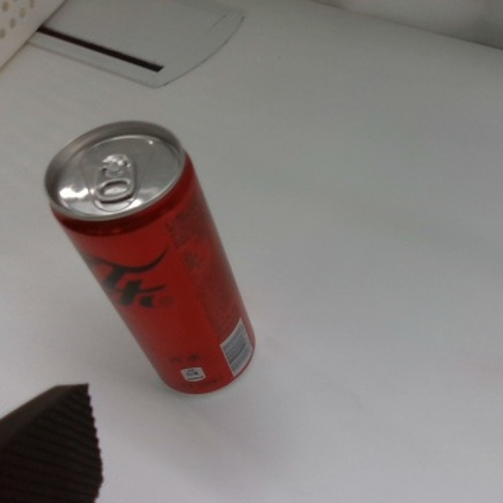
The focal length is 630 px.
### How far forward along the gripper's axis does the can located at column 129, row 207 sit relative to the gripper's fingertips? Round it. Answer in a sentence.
In the pointing direction, the distance still to close between the jaws and the can located at column 129, row 207 is 0.12 meters.

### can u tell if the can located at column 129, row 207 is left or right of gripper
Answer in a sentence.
In the photo, the can located at column 129, row 207 is found to the left of the gripper.

